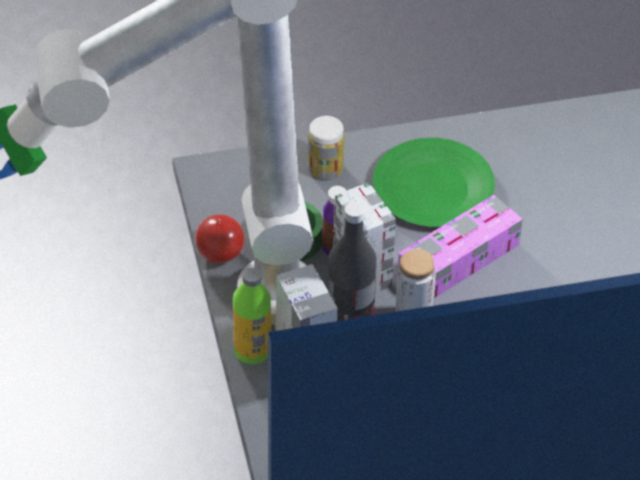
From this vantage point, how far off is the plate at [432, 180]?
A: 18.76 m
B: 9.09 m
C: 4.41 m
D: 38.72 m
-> C
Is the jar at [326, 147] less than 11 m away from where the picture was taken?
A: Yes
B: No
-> A
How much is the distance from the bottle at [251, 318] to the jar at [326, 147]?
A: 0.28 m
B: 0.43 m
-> B
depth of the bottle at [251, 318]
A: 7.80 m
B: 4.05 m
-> B
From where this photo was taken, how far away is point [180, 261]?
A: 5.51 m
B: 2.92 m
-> A
